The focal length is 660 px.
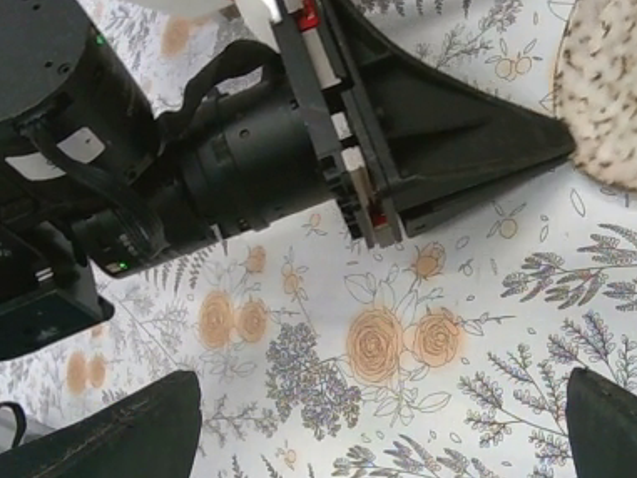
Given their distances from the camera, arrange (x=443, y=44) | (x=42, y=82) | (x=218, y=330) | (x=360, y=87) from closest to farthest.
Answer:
(x=42, y=82), (x=360, y=87), (x=443, y=44), (x=218, y=330)

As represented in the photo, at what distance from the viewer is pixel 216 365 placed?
1.468 ft

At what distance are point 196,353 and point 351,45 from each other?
0.873 feet

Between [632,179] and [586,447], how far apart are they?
15.8 centimetres

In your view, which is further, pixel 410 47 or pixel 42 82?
pixel 410 47

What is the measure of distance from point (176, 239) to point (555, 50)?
0.185 m

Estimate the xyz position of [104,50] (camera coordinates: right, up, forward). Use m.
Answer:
(-0.069, 0.060, 0.227)

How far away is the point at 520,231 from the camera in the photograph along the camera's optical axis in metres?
0.290

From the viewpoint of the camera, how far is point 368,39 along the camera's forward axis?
276 mm

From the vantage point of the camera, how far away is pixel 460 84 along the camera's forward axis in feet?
0.888

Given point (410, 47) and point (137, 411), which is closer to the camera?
point (137, 411)

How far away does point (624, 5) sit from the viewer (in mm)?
265

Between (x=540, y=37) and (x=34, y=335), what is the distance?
0.847 feet

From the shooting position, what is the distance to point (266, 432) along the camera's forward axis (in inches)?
15.74

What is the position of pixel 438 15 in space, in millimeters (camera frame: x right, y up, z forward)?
(63, 115, 346)

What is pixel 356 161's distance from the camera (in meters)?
0.242

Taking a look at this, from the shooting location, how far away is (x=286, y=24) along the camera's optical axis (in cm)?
27.2

